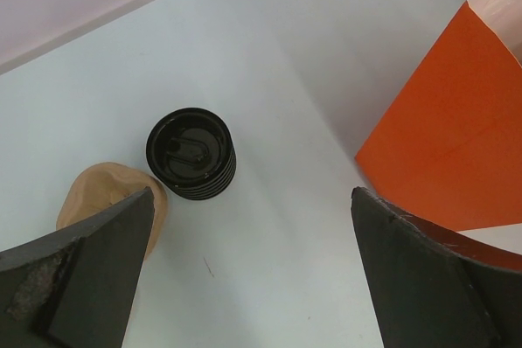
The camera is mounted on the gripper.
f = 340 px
Test item: indicate whether the black lid is located left or right of the gripper.
A. left B. right
Answer: A
How much does the wrist need to advance for the fingertips to be even with the black lid?
A. 300 millimeters B. 1131 millimeters C. 154 millimeters D. 582 millimeters
Answer: C
